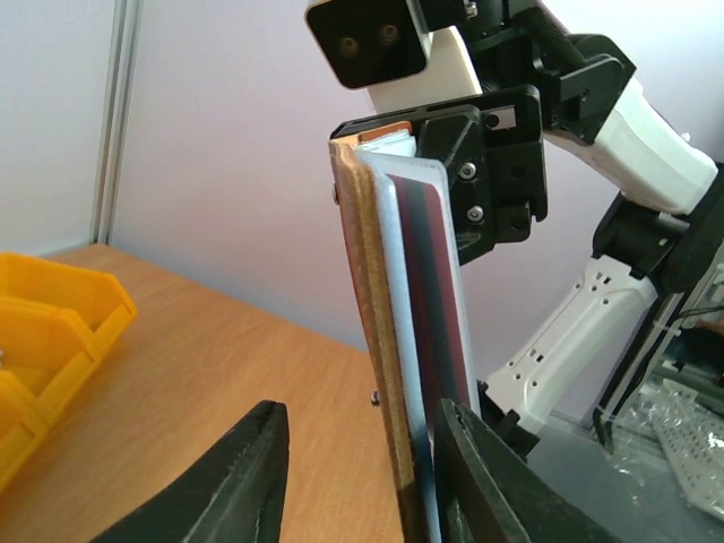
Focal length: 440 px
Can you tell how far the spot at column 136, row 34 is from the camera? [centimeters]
~76.4 cm
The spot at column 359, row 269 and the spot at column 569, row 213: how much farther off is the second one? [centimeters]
~59.7 cm
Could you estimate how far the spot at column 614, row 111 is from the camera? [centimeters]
~30.0 cm
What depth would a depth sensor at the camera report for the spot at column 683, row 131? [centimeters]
~62.6 cm
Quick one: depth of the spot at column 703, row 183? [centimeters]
~38.5 cm
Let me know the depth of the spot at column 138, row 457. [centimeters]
~45.2 cm
